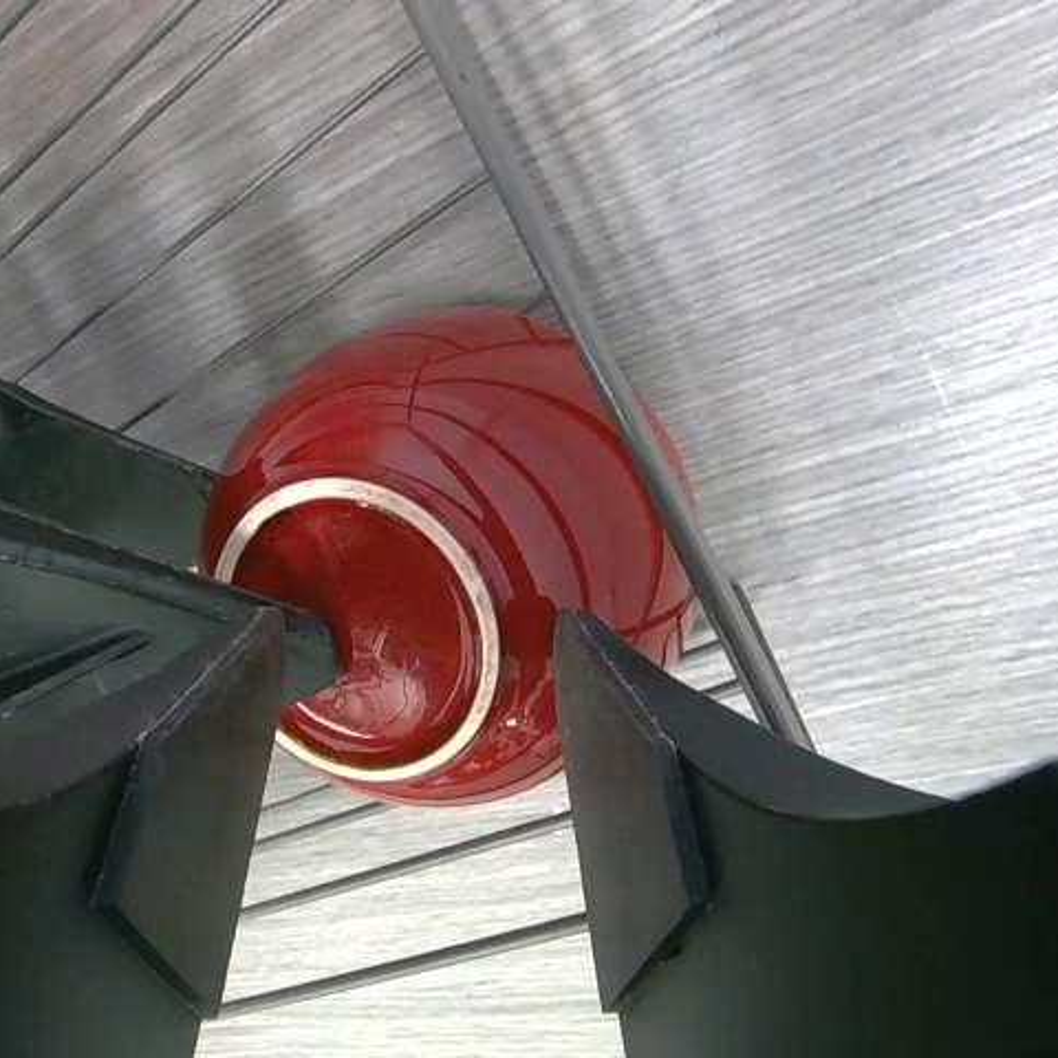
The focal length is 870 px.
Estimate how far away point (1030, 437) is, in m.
0.188
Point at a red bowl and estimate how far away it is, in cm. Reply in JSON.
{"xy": [437, 490], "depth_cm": 14.9}
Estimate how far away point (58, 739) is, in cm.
8.6
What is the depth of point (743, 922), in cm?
6.2
